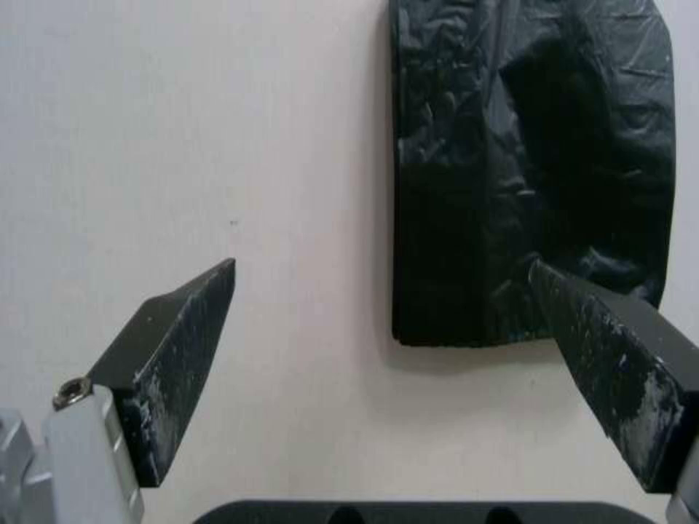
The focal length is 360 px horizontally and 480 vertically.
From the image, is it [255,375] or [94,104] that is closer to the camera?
[94,104]

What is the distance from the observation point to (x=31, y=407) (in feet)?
1.236

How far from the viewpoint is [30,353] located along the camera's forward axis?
366mm

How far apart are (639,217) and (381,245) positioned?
10.27 inches

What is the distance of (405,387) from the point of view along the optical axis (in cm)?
42.1

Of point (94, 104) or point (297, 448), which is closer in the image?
point (94, 104)

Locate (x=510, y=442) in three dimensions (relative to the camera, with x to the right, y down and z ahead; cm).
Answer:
(20.4, 17.1, 45.3)

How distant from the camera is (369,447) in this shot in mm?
433

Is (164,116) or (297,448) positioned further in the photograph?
(297,448)

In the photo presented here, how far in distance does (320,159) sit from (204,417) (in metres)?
0.252

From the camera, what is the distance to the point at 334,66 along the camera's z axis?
0.337 m

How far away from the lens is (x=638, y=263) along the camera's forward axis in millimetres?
363

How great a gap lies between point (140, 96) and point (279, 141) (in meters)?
0.130

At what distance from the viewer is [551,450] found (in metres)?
0.459

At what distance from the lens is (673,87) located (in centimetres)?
34.8

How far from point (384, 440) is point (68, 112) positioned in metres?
0.416

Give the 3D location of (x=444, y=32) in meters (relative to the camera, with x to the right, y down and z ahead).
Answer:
(0.085, -0.157, 0.320)

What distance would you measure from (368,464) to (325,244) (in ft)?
0.709

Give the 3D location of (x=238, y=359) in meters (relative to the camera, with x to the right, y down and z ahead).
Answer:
(-0.123, 0.078, 0.391)

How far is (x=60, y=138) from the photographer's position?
32.8 cm

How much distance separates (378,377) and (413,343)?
0.195 feet
